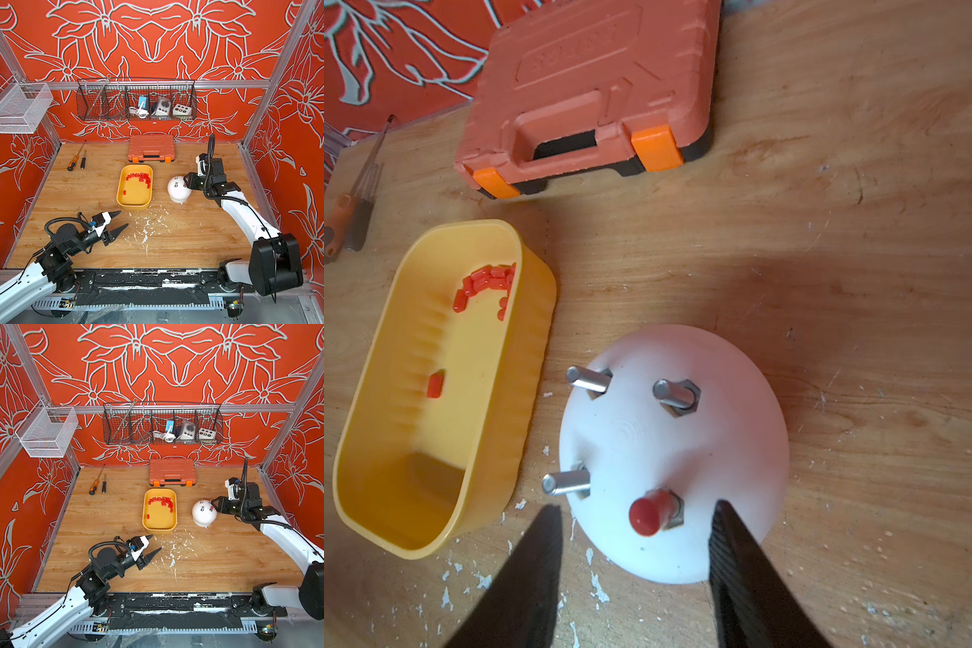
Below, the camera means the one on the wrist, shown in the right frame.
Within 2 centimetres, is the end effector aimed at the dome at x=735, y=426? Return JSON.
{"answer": false}
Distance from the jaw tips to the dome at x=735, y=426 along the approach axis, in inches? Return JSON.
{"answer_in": 2.0}
